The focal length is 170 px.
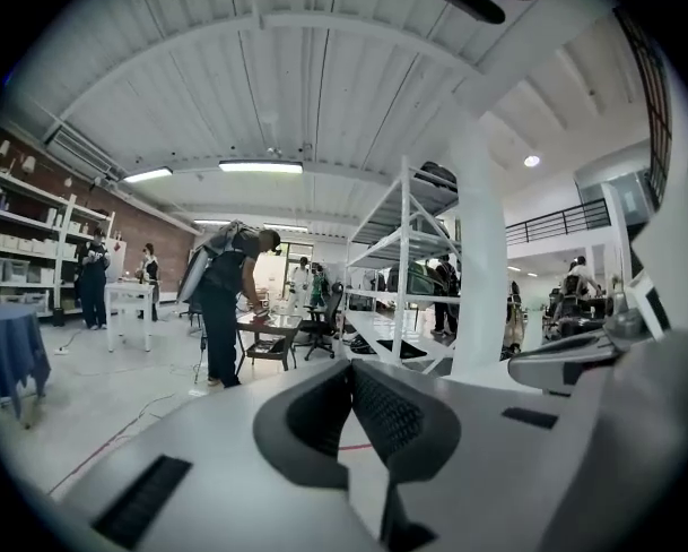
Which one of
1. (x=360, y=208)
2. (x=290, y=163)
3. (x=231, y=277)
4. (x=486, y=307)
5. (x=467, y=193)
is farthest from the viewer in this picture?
(x=360, y=208)

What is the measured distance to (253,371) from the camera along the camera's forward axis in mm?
1665

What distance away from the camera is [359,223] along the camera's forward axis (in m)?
4.333

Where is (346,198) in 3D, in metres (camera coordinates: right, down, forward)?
(0.043, -1.617, 3.384)

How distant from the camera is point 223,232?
121.4 cm

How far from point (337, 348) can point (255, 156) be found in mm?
3335

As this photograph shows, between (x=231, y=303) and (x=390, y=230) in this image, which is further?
(x=390, y=230)

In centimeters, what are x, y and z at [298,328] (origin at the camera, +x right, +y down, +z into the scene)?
(-43.2, 50.1, 156.3)

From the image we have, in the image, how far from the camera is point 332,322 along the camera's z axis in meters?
2.505

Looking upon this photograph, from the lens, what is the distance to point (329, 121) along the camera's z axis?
1.590 meters

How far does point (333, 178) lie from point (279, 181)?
113.8 centimetres

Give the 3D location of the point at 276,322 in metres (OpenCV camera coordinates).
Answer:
(-0.648, 0.447, 1.541)

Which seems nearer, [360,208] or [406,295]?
[406,295]

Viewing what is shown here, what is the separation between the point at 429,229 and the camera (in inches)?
46.90

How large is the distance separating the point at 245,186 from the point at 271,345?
3126mm

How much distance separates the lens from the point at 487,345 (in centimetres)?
79.8

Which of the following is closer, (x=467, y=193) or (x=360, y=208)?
(x=467, y=193)

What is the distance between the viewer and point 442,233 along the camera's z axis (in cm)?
106.5

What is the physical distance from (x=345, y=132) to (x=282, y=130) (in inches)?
30.96

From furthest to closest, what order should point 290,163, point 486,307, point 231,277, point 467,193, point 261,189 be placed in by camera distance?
1. point 261,189
2. point 290,163
3. point 231,277
4. point 467,193
5. point 486,307

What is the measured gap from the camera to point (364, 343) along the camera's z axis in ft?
7.304

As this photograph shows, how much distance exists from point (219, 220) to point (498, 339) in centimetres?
588.1

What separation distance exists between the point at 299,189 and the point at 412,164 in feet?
6.949
